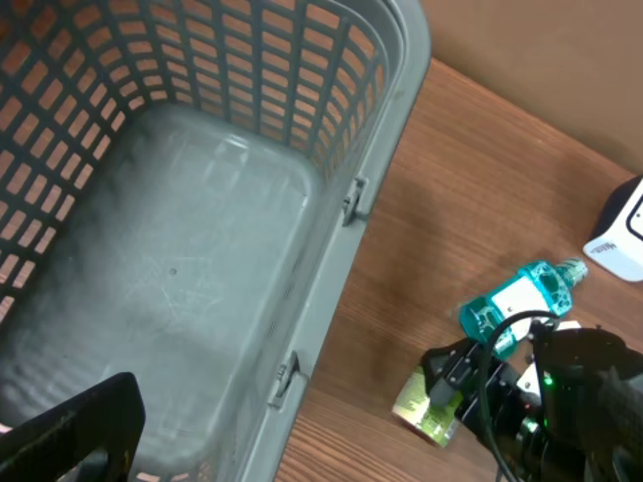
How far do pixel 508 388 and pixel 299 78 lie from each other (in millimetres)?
321

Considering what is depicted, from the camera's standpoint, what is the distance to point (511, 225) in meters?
0.553

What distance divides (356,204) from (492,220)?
14.56 inches

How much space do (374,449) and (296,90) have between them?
38.1cm

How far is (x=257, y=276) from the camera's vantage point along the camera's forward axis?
0.500m

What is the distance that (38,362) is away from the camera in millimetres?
461

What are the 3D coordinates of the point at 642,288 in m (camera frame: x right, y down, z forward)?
(0.435, 0.065, 0.546)

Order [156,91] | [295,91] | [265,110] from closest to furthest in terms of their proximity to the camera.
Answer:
[295,91] < [265,110] < [156,91]

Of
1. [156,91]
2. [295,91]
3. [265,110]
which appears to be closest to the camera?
[295,91]

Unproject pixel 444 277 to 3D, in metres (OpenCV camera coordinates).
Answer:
(0.152, 0.046, 0.527)

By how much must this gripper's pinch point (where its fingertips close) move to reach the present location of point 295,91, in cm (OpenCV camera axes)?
(-3.1, -17.0, 30.5)

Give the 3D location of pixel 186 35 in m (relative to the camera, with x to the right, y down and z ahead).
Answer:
(-0.119, -0.184, 0.400)

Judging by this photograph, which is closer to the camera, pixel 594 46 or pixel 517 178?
pixel 594 46

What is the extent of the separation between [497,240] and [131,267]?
0.437 meters

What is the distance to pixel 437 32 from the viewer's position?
57.6 centimetres

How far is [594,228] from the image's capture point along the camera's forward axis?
1.839ft

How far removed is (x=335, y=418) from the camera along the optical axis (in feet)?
1.562

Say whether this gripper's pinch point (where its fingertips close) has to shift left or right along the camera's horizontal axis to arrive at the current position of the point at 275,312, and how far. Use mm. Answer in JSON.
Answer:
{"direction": "left", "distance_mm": 58}

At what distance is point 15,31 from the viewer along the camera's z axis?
13.36 inches

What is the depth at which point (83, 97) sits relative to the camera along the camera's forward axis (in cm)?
44.5

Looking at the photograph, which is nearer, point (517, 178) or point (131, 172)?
point (131, 172)

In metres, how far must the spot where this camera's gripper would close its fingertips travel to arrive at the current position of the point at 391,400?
0.423

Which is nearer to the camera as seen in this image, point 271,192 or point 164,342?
point 164,342

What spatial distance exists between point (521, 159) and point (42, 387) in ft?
2.047

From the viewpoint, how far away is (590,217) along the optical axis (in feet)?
1.859

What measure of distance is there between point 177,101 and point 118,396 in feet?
1.652

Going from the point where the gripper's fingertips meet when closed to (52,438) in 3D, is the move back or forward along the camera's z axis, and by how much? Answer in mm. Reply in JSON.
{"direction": "back", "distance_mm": 21}
